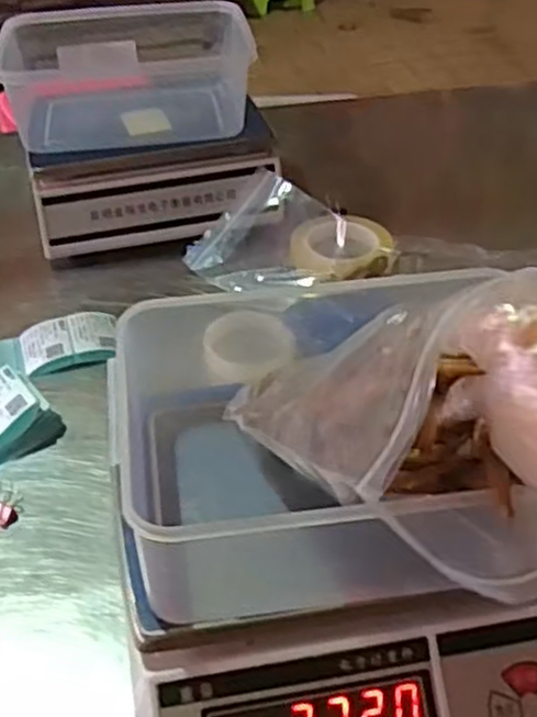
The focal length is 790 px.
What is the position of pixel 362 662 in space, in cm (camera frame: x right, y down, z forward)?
(5.2, 16.8, 45.0)

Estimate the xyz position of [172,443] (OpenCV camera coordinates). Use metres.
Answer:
(-0.064, 0.056, 0.531)

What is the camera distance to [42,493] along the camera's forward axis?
641 millimetres

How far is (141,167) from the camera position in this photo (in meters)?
0.870

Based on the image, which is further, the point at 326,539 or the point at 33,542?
the point at 33,542

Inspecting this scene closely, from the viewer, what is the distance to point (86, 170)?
85.8 centimetres

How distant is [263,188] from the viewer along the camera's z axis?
0.865 m

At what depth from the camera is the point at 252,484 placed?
19.94 inches

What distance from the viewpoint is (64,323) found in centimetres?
77.6

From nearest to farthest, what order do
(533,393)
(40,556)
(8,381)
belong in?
1. (533,393)
2. (40,556)
3. (8,381)

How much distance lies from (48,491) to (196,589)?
24.8cm

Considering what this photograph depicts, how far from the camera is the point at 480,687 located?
457 mm

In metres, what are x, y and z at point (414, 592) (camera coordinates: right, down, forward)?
(0.080, 0.129, 0.452)

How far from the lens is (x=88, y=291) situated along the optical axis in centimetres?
88.5

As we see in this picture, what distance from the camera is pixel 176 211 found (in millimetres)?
888

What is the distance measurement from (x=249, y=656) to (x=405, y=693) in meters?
0.089

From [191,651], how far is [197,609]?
27 millimetres

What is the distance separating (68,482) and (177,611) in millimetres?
249

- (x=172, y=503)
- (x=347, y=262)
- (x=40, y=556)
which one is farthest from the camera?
(x=347, y=262)

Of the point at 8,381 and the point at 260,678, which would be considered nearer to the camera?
the point at 260,678

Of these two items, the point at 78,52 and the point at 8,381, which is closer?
the point at 8,381

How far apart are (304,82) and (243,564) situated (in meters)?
2.348

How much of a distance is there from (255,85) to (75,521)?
7.447 ft
